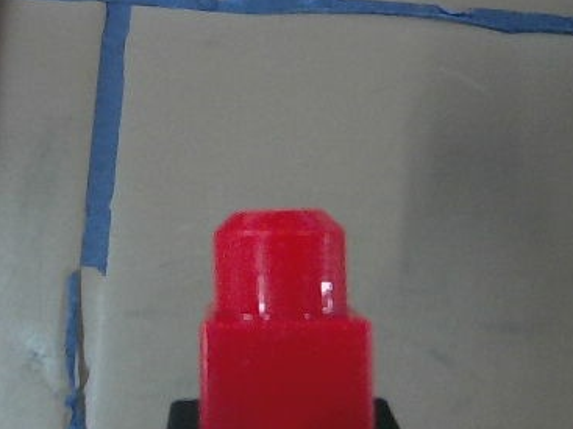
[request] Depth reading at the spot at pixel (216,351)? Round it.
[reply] 14 cm.
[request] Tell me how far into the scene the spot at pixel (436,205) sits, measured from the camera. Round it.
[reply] Approximately 27 cm.
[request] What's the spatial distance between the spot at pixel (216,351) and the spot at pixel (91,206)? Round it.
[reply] 14 cm or so.
